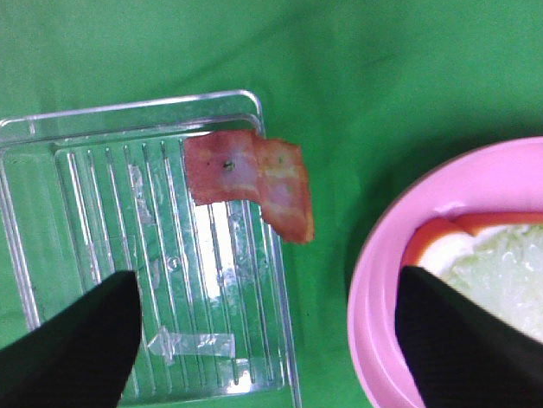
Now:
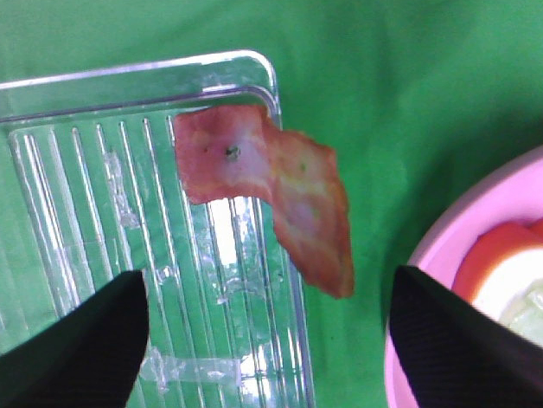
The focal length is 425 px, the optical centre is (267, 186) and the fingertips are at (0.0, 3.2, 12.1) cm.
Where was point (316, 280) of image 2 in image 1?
[290, 236]
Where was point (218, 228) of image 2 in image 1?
[217, 225]
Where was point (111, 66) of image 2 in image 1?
[136, 101]
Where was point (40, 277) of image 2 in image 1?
[71, 267]
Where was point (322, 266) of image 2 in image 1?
[294, 225]
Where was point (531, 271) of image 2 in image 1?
[453, 250]
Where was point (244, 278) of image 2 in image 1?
[237, 266]
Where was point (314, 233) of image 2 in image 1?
[288, 203]
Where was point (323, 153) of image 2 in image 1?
[293, 148]
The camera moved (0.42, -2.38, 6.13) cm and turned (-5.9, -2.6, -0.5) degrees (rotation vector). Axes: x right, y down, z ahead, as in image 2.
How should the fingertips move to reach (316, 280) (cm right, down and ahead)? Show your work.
Match in image 1: (290, 236)
Lens distortion: small
Without the rotation = (290, 236) rotated by (5.9, 2.6, 0.5) degrees = (309, 192)
Shift in y = 192 − 280 = -88 px
Pixels from centre = 192 − 186 = 6 px
Depth = (focal length × move down − pixels from centre × move ahead) ÷ shift = (425 × (-2.38) − 6 × 6.13) ÷ (-88) = (-1011.5 − 36.78) ÷ (-88) = -1048.28 ÷ (-88) = 11.9 cm
Right of the camera = (x − centre x) × depth ÷ focal length = (316 − 267) × 11.9 ÷ 425 = 1.4 cm
Down from the camera = (y − centre y) × depth ÷ focal length = (280 − 186) × 11.9 ÷ 425 = 2.6 cm
From the fingertips = (right, down, depth) − fingertips = (1.4, 2.6, 11.9) − (0.0, 3.2, 12.1) = (1.4, -0.6, -0.2) cm
Would the fingertips close on that exact spot? yes
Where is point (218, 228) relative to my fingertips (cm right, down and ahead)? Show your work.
Match in image 1: (217, 225)
Lens distortion: small
Without the rotation = (217, 225) rotated by (5.9, 2.6, 0.5) degrees = (236, 181)
Shift in y = 181 − 228 = -47 px
Pixels from centre = 181 − 186 = -5 px
Depth = (focal length × move down − pixels from centre × move ahead) ÷ shift = (425 × (-2.38) − (-5) × 6.13) ÷ (-47) = (-1011.5 − (-30.65)) ÷ (-47) = -980.85 ÷ (-47) = 20.9 cm
Right of the camera = (x − centre x) × depth ÷ focal length = (218 − 267) × 20.9 ÷ 425 = -2.4 cm
Down from the camera = (y − centre y) × depth ÷ focal length = (228 − 186) × 20.9 ÷ 425 = 2.1 cm
From the fingertips = (right, down, depth) − fingertips = (-2.4, 2.1, 20.9) − (0.0, 3.2, 12.1) = (-2.4, -1.1, 8.8) cm
Would the fingertips close on that exact spot? no
